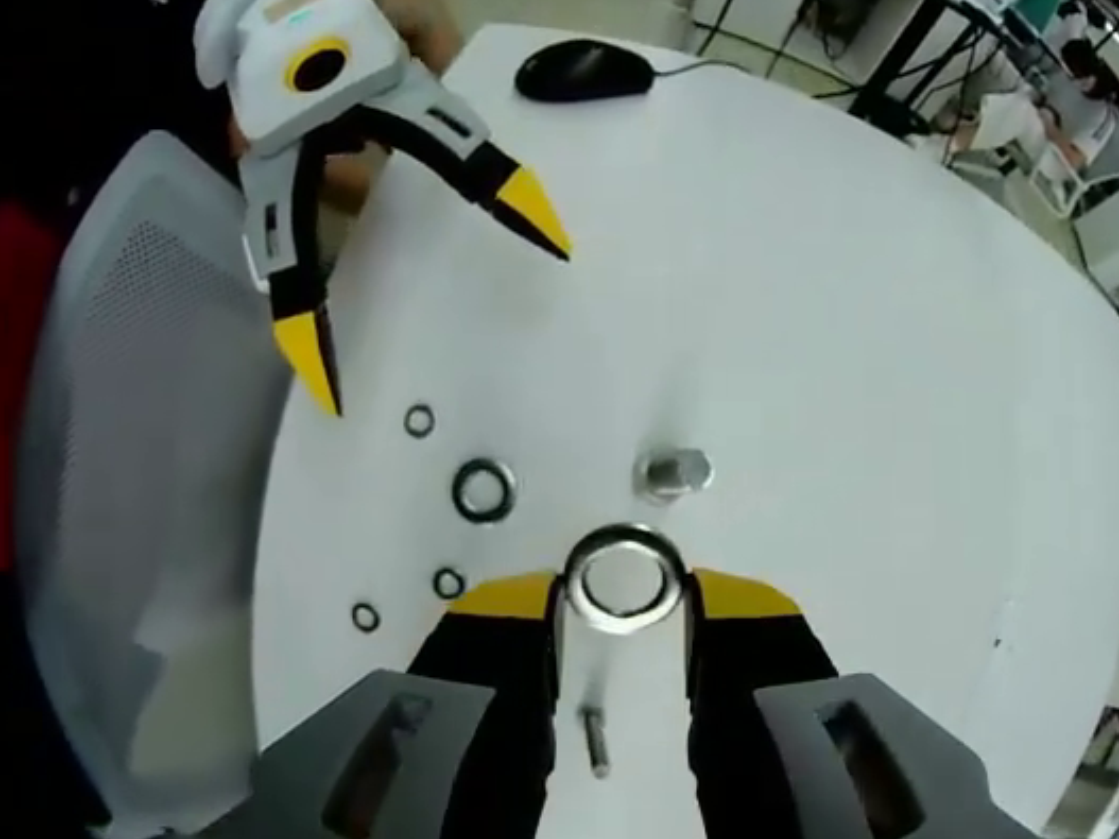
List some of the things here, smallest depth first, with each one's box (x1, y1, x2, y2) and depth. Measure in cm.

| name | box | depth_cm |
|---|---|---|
| small metal screw | [580, 707, 612, 780] | 19.6 |
| black rubber ring | [352, 601, 380, 633] | 20.4 |
| black computer mouse | [514, 38, 656, 102] | 28.3 |

